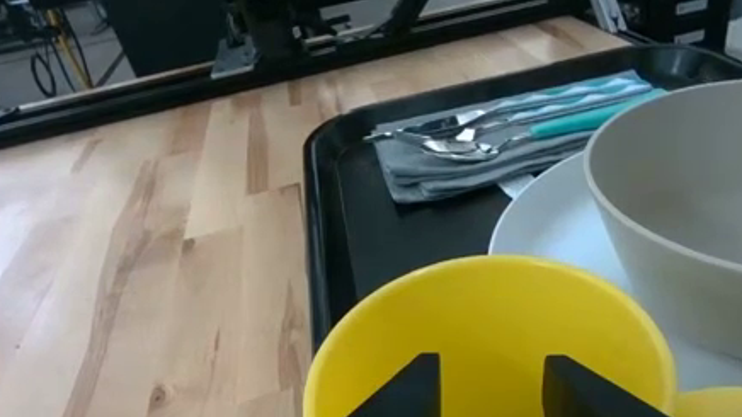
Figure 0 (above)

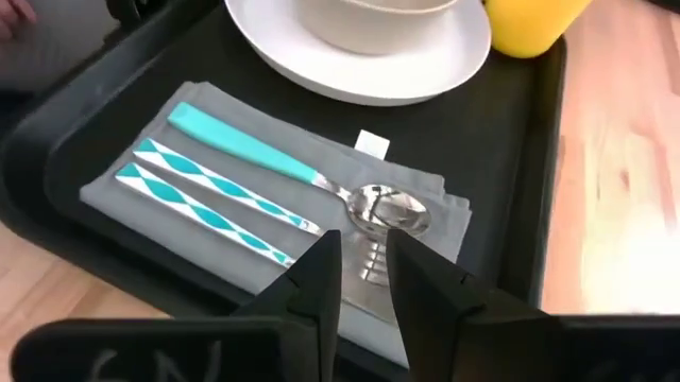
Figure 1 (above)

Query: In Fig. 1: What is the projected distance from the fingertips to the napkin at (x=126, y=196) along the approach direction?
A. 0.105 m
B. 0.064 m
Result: A. 0.105 m
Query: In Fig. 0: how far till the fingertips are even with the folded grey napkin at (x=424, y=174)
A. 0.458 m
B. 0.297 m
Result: B. 0.297 m
